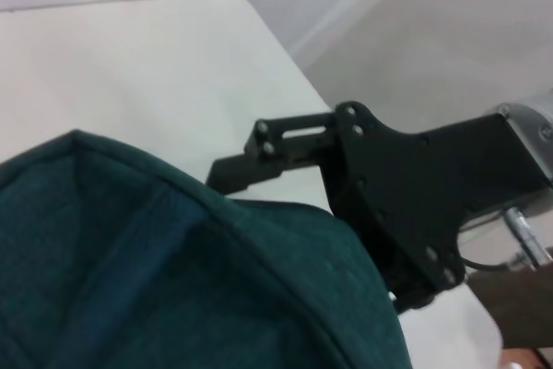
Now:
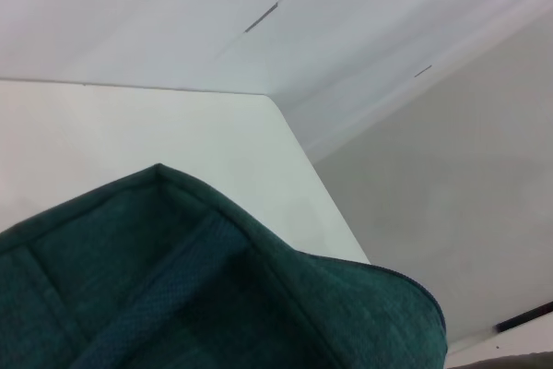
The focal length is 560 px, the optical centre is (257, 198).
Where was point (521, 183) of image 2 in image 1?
[535, 50]
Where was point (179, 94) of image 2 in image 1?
[131, 6]
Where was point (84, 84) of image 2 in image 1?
[12, 11]
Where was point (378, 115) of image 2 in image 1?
out of view
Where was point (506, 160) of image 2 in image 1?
[517, 27]
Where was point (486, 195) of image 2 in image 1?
[498, 68]
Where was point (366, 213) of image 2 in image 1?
[373, 106]
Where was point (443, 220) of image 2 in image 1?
[455, 101]
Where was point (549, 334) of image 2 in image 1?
out of view
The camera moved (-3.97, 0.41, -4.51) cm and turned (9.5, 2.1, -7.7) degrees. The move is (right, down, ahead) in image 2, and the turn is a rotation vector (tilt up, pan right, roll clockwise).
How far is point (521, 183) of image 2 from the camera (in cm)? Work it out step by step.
In image 1: (535, 50)
Lens distortion: small
Corrected for the turn = (535, 50) rotated by (-9.5, -2.1, 7.7) degrees = (514, 183)
Parallax in x = 514 - 521 = -7 px, too small to triangulate
Depth by eye ≈ 146.0 cm
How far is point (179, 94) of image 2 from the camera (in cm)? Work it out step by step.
In image 1: (131, 6)
Lens distortion: small
Corrected for the turn = (131, 6) rotated by (-9.5, -2.1, 7.7) degrees = (135, 88)
Parallax in x = 135 - 179 = -44 px
Pixels from centre = 135 - 257 = -122 px
Depth = (focal length · move right - pixels from centre · move ahead) / parallax = (560 · (-3.97) - (-122) · (-4.51)) / (-44) = (-2223.2 - 550.22) / (-44) = -2773.42 / (-44) = 63.0 cm
